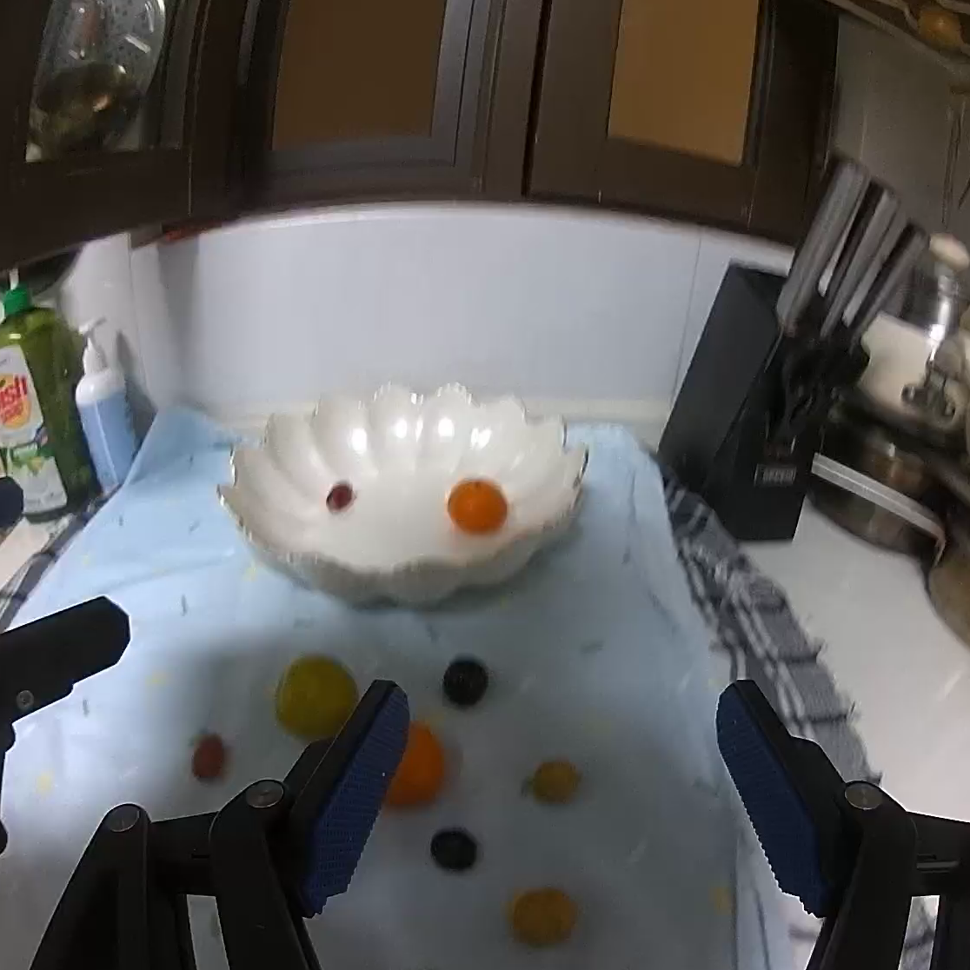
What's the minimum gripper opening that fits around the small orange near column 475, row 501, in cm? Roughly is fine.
5 centimetres
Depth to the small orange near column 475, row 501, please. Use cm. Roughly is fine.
41 centimetres
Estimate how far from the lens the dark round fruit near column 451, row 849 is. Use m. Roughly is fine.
0.21 metres
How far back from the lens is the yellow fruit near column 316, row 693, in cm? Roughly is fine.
25 centimetres
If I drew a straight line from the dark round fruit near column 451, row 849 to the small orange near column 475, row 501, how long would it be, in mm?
260 millimetres
